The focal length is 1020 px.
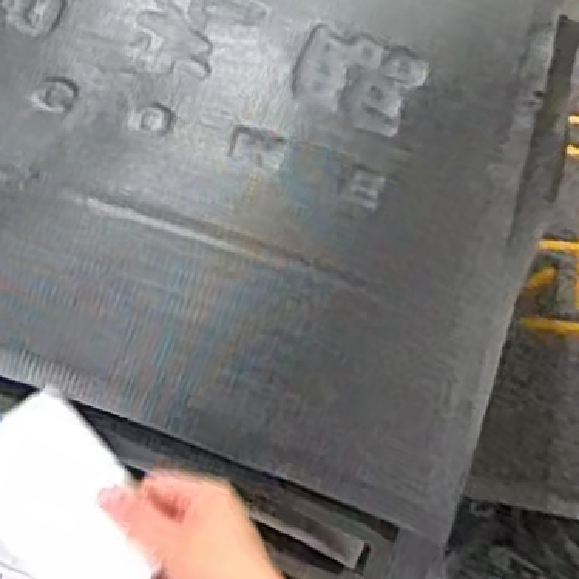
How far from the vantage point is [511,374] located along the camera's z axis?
3.394 feet

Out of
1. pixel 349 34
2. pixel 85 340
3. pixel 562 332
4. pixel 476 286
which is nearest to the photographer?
pixel 85 340

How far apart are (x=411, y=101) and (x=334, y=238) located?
0.482 ft

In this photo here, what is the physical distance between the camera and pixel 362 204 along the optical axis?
0.733 metres

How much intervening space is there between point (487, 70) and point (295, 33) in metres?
0.152

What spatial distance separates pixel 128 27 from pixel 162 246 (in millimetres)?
209

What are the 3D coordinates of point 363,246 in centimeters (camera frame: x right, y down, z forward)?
(5.0, -3.0, 71.4)

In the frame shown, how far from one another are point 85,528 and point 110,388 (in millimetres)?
89

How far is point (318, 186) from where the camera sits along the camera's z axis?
2.399 ft

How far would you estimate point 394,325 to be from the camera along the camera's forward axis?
686 mm

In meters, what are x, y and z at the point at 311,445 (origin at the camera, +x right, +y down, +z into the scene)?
(0.013, 0.097, 0.643)

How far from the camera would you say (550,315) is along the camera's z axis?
1027 mm

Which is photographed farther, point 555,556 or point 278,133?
point 555,556

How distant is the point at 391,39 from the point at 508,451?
1.417ft

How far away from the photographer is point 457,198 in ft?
2.496

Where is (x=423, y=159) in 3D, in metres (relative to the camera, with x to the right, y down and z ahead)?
(0.099, -0.096, 0.768)

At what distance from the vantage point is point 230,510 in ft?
1.906

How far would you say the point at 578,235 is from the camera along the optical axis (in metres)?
1.055

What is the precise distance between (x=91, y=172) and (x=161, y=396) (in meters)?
0.180

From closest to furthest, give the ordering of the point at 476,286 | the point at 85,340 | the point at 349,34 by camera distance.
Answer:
the point at 85,340
the point at 476,286
the point at 349,34

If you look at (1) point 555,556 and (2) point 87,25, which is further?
(1) point 555,556

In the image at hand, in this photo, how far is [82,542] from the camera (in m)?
0.573
